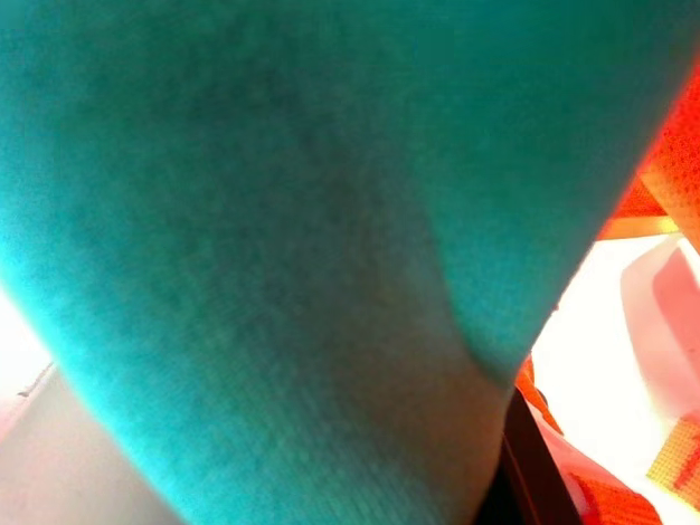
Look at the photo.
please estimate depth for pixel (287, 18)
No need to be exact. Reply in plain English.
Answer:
Roughly 54 mm from the viewpoint.
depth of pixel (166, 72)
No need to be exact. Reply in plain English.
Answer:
It's roughly 52 mm from the lens.
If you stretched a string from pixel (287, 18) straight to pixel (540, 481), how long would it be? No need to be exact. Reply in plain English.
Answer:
approx 70 mm
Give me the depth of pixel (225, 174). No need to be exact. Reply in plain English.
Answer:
Estimated at 54 mm.
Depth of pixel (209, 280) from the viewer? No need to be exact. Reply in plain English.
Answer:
Approximately 54 mm.
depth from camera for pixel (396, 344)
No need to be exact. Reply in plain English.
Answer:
Around 58 mm.
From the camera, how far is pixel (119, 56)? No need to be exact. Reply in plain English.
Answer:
52 mm.
